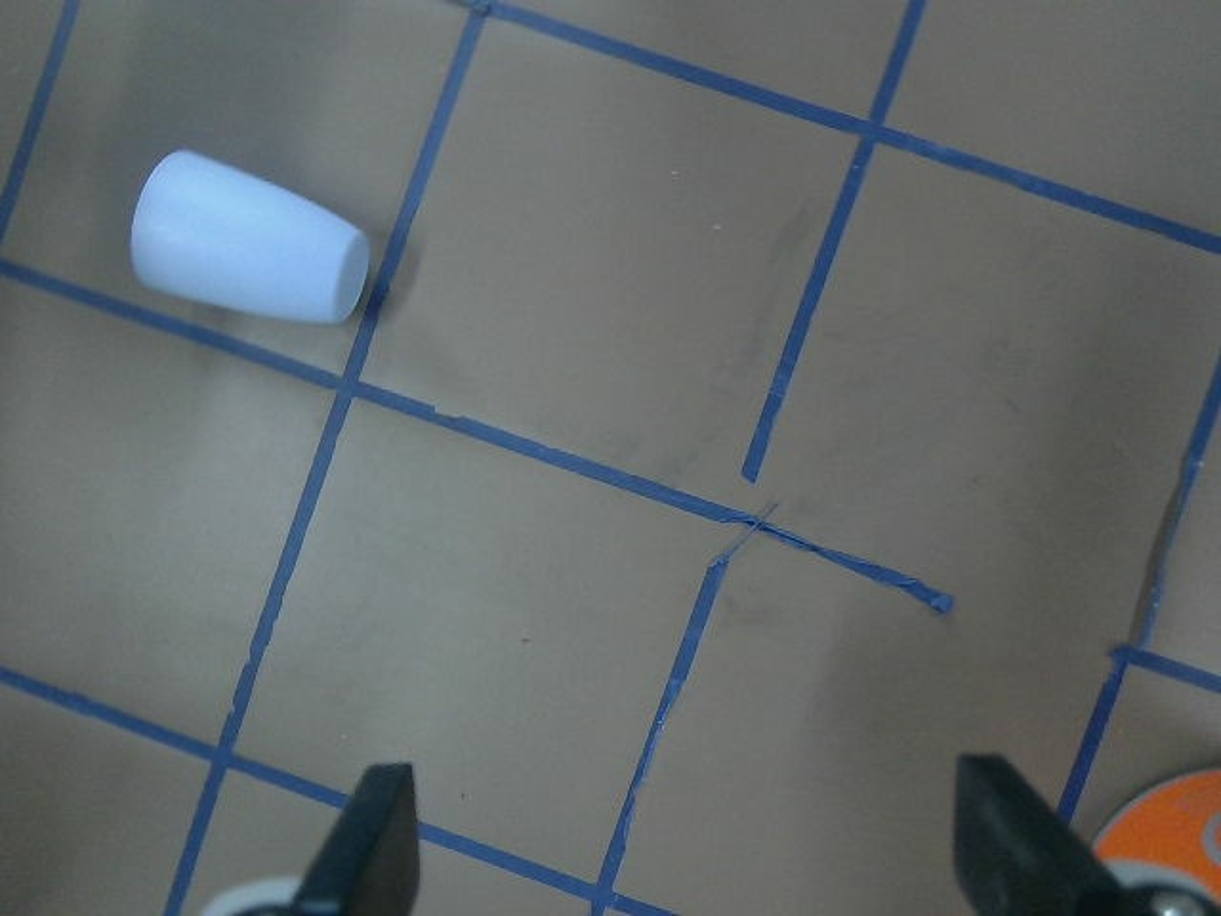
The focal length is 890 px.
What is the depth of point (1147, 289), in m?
0.507
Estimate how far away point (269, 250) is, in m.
0.468
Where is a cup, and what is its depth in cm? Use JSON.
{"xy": [222, 237], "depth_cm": 46.3}
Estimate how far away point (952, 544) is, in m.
0.513
